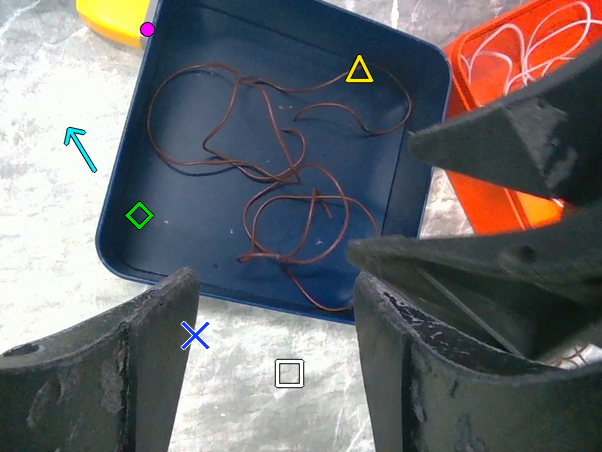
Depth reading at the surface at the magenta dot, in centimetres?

Approx. 24.6 cm.

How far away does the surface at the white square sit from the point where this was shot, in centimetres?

Approx. 29.2 cm.

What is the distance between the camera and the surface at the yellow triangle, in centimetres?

Approx. 30.2 cm.

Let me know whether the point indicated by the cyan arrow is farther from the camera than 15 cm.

Yes.

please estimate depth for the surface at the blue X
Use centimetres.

Approx. 27.5 cm.

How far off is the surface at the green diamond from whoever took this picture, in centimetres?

Approx. 26.4 cm.

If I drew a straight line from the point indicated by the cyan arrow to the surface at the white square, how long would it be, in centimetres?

Approx. 22.2 cm.

